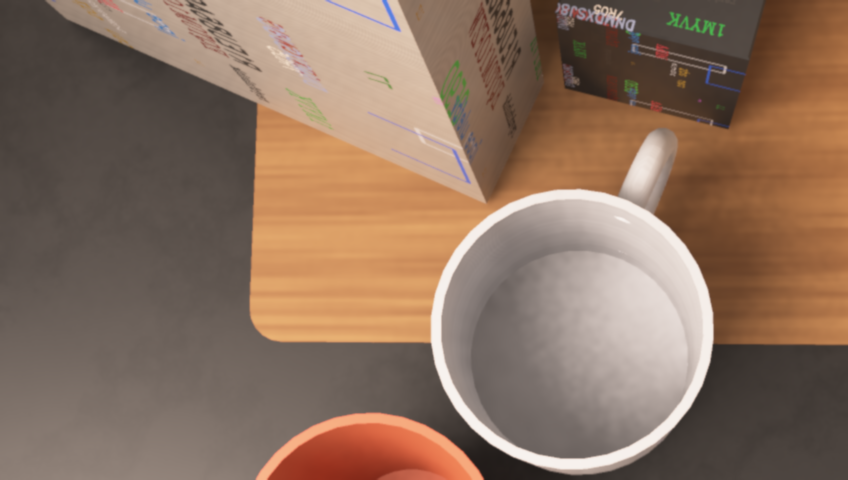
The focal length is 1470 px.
range the point at (272, 446) to the mug at (576, 323) ... 127 millimeters
camera range to the point at (727, 86) ... 513 millimeters
camera depth of the mug at (576, 323) ... 559 millimeters
farthest of the point at (217, 49) and the point at (133, 192) ... The point at (133, 192)
viewer distance to the point at (482, 270) ... 514 millimeters
depth reading for the point at (272, 446) ... 571 millimeters
